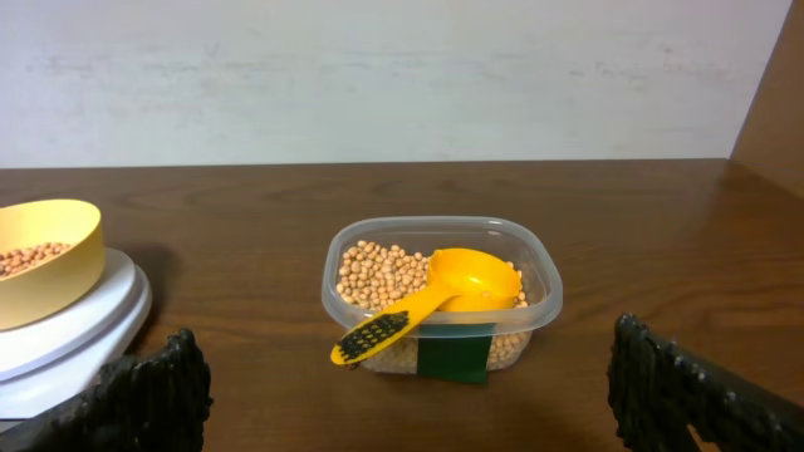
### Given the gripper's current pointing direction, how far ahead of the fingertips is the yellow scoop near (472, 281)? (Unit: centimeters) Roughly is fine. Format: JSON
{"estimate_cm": 16}

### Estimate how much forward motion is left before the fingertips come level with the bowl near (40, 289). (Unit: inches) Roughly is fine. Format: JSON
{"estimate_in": 6}

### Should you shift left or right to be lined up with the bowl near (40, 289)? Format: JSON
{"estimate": "left"}

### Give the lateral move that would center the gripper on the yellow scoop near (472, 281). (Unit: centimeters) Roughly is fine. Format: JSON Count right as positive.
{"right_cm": 5}

